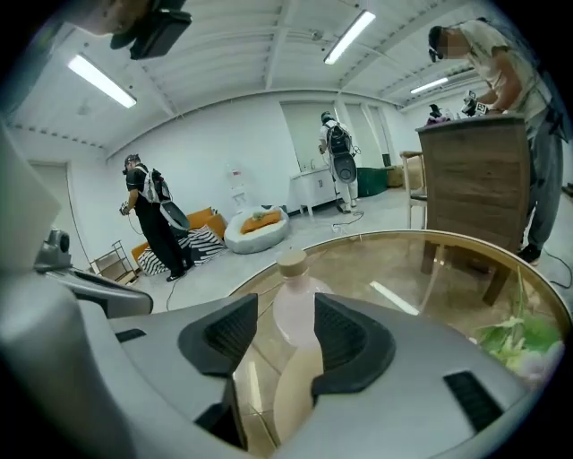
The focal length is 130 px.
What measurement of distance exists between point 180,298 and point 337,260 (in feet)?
4.628

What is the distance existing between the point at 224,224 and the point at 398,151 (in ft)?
17.497

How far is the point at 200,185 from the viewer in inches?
86.66

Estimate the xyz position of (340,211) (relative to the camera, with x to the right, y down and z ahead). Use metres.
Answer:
(0.919, -0.246, 2.115)

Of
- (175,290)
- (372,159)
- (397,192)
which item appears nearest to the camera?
(175,290)

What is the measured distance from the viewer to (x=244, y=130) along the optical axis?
7.230 ft

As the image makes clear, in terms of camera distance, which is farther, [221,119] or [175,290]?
[221,119]

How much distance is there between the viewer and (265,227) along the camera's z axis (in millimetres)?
1606

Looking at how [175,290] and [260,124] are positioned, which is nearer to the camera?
[175,290]

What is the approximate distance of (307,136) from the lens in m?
2.590

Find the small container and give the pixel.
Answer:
[290, 308]

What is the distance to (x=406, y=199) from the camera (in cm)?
179.6

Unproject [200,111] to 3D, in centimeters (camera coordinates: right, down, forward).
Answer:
(-165.4, -223.4, 188.5)

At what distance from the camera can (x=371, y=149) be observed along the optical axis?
305.4 centimetres

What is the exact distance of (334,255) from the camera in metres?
0.346

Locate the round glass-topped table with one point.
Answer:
[466, 270]

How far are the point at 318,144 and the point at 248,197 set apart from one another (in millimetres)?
1958

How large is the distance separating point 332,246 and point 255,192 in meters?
2.350

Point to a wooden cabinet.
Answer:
(469, 180)

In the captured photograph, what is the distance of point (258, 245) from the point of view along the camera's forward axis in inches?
58.95
